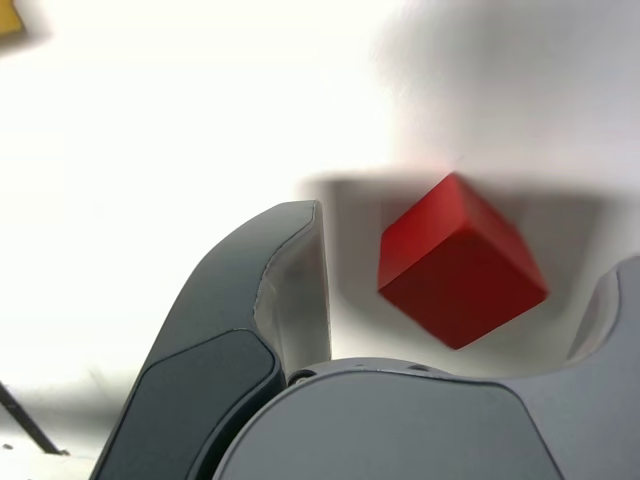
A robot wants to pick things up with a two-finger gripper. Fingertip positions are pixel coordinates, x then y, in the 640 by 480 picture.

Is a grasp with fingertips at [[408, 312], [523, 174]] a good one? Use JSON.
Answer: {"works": true}

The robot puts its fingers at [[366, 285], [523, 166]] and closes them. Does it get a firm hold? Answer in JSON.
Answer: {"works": true}

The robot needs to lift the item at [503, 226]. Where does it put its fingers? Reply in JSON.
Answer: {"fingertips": [[369, 290], [533, 170]]}

